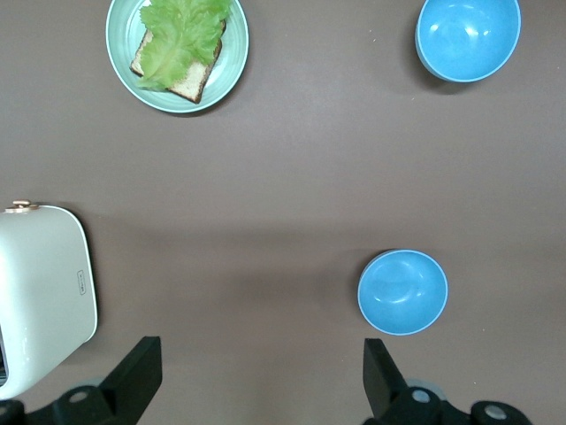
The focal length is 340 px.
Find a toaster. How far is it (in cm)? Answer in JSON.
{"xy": [48, 298], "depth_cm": 44.3}
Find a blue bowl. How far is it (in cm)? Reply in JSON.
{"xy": [403, 285], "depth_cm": 55.1}
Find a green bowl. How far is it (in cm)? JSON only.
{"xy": [125, 26], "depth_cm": 48.3}
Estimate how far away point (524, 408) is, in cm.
59.7
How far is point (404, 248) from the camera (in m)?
0.548
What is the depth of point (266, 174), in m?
0.528
